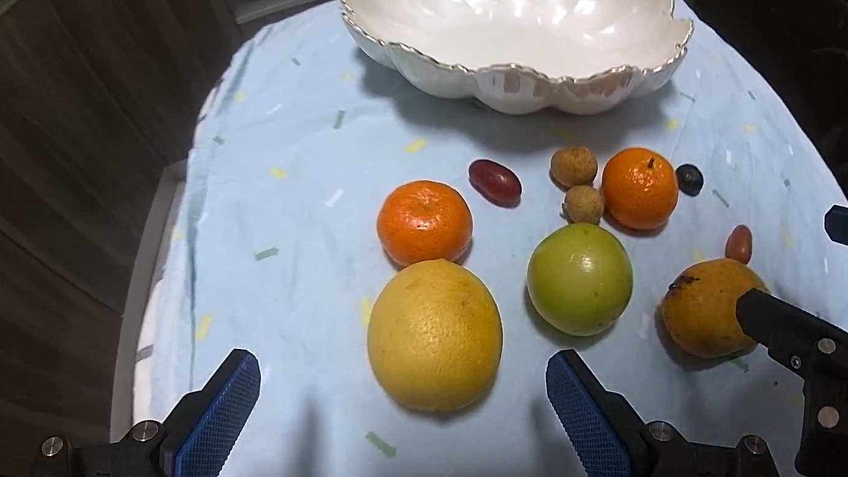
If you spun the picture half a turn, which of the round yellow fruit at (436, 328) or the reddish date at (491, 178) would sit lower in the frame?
the reddish date

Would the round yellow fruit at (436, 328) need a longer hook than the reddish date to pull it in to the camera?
no

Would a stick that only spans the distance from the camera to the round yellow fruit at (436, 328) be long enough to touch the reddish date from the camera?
no

